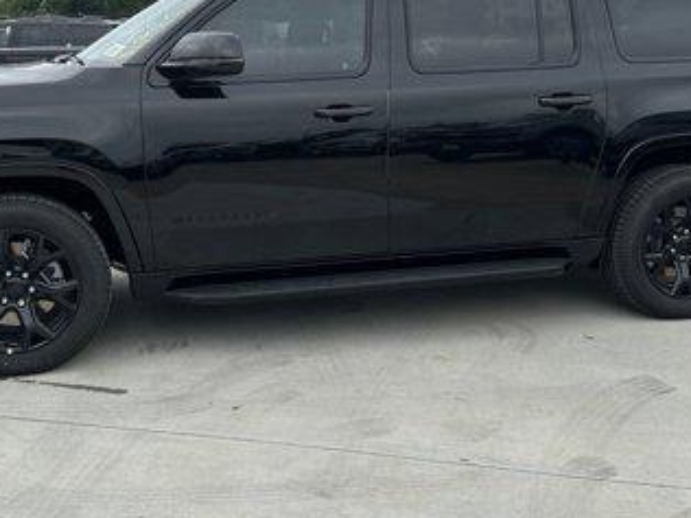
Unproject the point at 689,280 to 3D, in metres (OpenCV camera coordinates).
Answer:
(1.83, 0.11, 5.72)

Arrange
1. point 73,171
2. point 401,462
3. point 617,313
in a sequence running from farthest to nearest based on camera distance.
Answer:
point 617,313, point 73,171, point 401,462

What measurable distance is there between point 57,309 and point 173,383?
641mm

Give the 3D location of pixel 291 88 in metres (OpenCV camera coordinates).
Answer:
(-0.25, -0.79, 4.91)

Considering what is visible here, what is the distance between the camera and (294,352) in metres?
5.17

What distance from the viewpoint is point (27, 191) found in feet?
15.8

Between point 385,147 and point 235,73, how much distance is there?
2.59 ft

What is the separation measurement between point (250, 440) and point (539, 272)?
1.96 meters

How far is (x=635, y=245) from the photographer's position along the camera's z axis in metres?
5.56

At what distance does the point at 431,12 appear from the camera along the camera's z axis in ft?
16.9

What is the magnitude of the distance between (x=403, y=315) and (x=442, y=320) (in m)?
0.22

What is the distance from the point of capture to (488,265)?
539 cm

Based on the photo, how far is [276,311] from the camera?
588 cm

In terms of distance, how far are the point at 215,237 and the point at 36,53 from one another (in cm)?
1888

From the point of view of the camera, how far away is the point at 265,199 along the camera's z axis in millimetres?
4903

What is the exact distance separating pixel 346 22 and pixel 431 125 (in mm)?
636

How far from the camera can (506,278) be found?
5.38 metres

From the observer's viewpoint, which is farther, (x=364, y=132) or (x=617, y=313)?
(x=617, y=313)

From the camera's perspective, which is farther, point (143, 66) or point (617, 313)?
point (617, 313)

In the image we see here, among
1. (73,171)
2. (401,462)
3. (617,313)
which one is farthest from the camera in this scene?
(617,313)

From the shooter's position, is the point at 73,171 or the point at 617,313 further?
the point at 617,313

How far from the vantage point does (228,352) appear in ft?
17.0

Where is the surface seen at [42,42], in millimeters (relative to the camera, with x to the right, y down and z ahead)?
(-6744, -4818, 23563)
